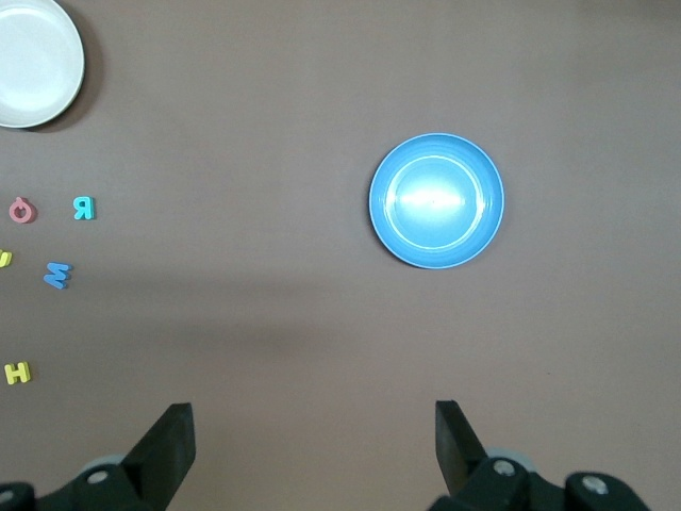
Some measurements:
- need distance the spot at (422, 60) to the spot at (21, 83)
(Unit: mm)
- 596 mm
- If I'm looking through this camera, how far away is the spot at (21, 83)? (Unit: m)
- 0.606 m
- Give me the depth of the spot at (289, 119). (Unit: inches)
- 24.1 in
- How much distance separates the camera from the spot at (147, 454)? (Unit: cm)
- 11.4 cm
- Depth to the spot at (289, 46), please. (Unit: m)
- 0.606 m
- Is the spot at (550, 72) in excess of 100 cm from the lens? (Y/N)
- N
